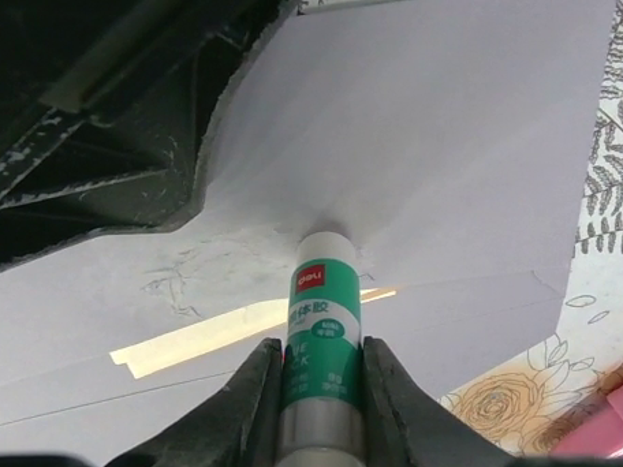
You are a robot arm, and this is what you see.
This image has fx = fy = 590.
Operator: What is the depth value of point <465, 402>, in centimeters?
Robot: It's about 23.2 centimeters away.
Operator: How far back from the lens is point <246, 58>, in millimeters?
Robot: It's 88 millimeters away.
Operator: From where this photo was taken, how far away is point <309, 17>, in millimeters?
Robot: About 148 millimeters from the camera.
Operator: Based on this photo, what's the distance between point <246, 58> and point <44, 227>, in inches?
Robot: I get 2.2 inches.
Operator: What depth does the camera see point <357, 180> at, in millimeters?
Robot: Roughly 173 millimeters from the viewpoint.
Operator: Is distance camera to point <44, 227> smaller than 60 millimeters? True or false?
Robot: False
